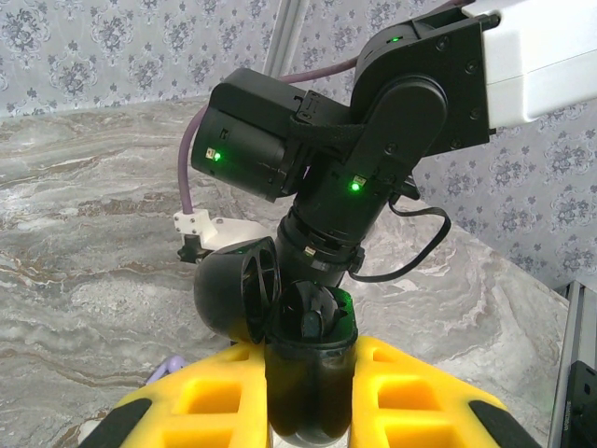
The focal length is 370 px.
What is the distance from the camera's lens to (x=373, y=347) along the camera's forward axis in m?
0.08

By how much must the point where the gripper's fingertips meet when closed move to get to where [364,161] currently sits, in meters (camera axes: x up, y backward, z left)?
(0.069, -0.101, -0.031)

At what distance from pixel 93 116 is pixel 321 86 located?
46.4 cm

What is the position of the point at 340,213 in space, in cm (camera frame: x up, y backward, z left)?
(0.7, -22.9, -2.3)

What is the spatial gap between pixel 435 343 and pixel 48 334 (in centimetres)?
37.9

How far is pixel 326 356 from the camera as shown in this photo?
0.07m

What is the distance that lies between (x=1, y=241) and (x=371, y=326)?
0.38 meters

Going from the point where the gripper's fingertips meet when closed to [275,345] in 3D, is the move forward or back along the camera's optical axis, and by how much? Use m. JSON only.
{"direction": "back", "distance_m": 0.019}

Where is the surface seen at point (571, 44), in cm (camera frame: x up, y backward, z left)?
(8.2, -16.4, -12.1)

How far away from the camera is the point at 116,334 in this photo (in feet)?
1.00

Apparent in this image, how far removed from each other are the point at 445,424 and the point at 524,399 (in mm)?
433

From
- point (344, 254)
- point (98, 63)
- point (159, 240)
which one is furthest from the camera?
point (98, 63)

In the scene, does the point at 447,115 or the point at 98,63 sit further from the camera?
the point at 98,63

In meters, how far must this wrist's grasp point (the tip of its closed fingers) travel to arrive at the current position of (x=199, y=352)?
0.26

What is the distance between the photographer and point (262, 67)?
0.83 metres

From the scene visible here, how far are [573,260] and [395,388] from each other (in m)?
0.71

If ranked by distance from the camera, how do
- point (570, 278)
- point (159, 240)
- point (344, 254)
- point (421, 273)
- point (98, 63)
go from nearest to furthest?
point (344, 254)
point (159, 240)
point (421, 273)
point (98, 63)
point (570, 278)

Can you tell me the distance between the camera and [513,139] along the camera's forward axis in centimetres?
61.3

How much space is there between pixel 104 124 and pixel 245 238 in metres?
0.37

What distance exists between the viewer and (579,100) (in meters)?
0.18

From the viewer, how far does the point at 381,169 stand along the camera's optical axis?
194mm

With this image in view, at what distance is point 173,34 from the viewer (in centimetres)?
61.4

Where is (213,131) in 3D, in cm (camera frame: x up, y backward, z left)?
(5.5, -21.7, 5.3)

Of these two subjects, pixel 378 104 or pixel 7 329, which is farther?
pixel 7 329

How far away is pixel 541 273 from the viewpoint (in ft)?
2.15

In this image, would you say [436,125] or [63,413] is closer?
[436,125]

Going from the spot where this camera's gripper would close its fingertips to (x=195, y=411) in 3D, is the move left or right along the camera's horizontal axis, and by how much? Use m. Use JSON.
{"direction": "left", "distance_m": 0.020}
